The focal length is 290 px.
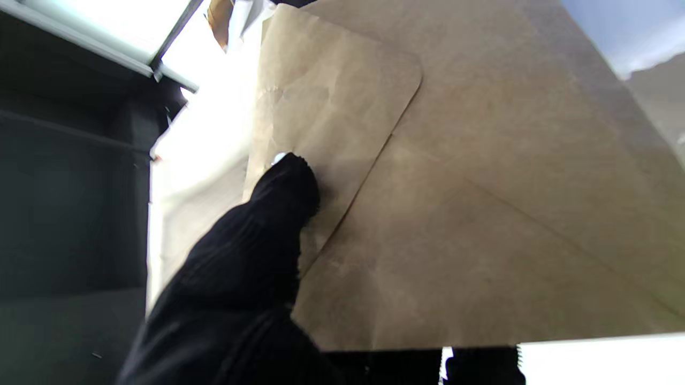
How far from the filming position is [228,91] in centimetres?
116.3

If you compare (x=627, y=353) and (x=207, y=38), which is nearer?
(x=627, y=353)

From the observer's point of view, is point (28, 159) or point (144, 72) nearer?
point (28, 159)

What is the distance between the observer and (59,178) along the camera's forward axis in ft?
7.918

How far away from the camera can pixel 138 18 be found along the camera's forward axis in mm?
2845

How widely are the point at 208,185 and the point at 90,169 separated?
243.2cm

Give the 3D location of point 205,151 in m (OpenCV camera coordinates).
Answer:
(-0.491, -0.184, 1.133)

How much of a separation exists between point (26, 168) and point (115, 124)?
3.287ft

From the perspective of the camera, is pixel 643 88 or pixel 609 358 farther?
pixel 609 358

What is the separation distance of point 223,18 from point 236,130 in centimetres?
211.4

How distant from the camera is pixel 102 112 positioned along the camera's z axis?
2955mm

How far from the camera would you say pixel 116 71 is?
10.250 feet

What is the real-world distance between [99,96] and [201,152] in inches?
107.32

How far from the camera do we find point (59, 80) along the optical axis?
2655mm

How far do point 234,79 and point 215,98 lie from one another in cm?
12.4

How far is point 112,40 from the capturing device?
2.958 m

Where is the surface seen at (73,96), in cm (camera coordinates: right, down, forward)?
(-245.3, -96.8, 273.9)

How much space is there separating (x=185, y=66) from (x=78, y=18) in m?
0.983

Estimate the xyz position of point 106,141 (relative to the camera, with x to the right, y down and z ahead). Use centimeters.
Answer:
(-215.4, -54.0, 277.8)

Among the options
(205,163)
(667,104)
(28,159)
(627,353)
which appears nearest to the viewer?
(667,104)

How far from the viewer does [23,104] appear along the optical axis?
2.382m

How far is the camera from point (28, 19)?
2489 millimetres

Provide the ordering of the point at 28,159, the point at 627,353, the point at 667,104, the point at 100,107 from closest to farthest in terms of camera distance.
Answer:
the point at 667,104 < the point at 627,353 < the point at 28,159 < the point at 100,107
